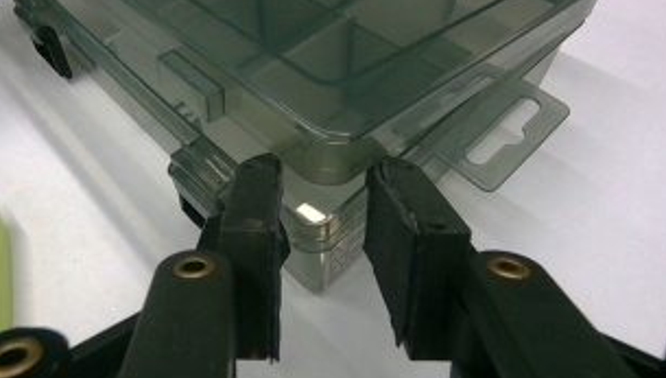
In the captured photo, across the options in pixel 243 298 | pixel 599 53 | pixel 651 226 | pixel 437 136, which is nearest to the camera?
pixel 243 298

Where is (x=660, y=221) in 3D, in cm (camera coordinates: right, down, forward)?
(10.3, 1.0, 16.1)

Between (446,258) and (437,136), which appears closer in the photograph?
(446,258)

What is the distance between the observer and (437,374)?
0.432 feet

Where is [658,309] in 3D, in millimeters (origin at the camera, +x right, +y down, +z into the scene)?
(91, 34, 145)

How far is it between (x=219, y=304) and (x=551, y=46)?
13.9cm

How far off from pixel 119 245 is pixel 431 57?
11.2 centimetres

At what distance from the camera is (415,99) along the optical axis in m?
0.100

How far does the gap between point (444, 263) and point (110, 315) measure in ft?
0.347

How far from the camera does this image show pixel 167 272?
67 mm

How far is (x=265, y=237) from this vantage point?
0.072 metres

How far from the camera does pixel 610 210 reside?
0.163 metres

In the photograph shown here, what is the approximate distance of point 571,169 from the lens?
173mm

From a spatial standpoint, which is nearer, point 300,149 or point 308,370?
point 300,149

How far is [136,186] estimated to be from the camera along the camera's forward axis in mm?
163

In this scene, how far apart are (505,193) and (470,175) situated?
55 millimetres

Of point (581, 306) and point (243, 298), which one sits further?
point (581, 306)

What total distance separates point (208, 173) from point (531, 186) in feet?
0.375

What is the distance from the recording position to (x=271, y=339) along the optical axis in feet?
0.250

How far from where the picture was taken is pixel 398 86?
0.104 metres

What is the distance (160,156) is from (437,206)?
4.85 inches

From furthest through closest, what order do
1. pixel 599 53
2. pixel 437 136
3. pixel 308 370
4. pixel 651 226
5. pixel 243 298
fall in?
pixel 599 53, pixel 651 226, pixel 308 370, pixel 437 136, pixel 243 298

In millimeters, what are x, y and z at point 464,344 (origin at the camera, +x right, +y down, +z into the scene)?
(19, 23, 75)
